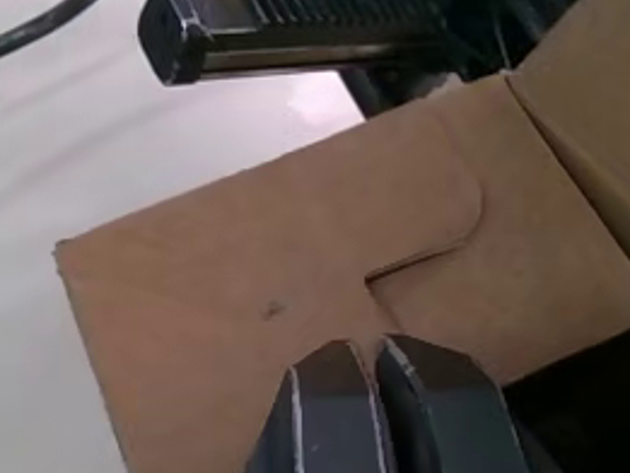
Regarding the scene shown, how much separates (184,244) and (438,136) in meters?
0.035

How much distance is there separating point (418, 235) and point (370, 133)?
18mm

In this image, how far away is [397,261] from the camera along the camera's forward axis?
0.112 meters

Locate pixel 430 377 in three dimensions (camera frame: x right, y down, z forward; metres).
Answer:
(0.010, 0.012, 0.082)

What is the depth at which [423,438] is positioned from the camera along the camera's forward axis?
0.072 m

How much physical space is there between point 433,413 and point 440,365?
0.040 feet

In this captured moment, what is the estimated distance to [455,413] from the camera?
7.5 cm

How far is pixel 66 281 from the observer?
0.116m

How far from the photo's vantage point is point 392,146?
0.124 m

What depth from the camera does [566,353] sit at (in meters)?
0.104

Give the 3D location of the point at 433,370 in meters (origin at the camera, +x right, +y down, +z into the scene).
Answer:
(0.010, 0.012, 0.084)

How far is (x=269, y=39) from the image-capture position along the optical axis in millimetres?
142

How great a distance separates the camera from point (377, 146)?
125mm

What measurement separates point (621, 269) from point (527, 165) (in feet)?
0.060

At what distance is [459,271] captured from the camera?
4.40 inches

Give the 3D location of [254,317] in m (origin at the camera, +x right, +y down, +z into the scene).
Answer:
(-0.007, 0.009, 0.110)

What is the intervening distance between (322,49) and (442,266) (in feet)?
0.165

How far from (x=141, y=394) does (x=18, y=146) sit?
0.488 ft
